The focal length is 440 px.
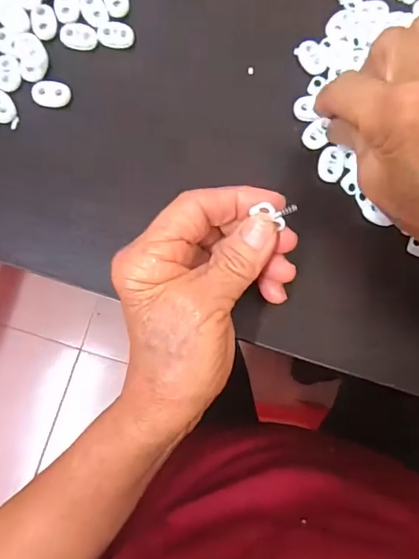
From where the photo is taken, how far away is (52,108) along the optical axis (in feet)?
0.890

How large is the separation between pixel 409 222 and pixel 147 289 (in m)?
0.127

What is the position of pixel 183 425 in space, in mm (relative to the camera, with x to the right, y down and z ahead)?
(-13, 71, 215)

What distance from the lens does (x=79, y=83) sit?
0.904 ft

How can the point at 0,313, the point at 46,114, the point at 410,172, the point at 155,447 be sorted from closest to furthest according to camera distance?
the point at 410,172, the point at 155,447, the point at 46,114, the point at 0,313

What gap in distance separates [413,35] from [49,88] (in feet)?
0.673

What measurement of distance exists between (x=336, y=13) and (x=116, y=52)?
146mm

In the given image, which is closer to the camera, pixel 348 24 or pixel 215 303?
pixel 215 303

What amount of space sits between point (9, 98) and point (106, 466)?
0.734 ft

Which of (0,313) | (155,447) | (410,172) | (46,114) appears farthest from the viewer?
(0,313)

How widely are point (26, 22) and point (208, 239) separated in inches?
7.36

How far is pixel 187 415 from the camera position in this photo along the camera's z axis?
8.39 inches

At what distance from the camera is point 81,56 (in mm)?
277

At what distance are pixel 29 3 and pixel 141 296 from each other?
0.701 feet

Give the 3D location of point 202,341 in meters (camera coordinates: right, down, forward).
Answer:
(-0.003, 0.028, 0.196)

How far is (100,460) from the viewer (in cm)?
22.2

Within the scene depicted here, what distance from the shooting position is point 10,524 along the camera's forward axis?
0.848 feet

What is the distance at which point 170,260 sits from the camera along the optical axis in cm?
20.0

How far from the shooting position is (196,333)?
0.639ft

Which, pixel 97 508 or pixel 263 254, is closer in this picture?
pixel 263 254

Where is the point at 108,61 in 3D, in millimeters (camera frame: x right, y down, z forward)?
(-65, -139, 280)

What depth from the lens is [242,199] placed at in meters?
0.211

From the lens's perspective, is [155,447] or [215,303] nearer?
[215,303]
